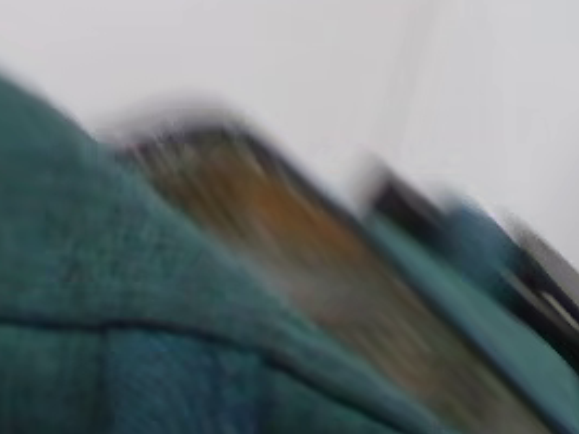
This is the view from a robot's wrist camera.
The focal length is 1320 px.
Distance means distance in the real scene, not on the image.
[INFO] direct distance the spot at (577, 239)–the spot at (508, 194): 98 millimeters
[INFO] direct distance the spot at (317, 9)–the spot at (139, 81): 126 millimeters
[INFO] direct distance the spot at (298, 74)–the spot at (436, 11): 121 millimeters
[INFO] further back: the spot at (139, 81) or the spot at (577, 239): The spot at (577, 239)
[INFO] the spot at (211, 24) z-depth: 599 millimeters
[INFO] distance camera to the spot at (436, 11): 737 millimeters
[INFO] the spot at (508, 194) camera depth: 821 millimeters
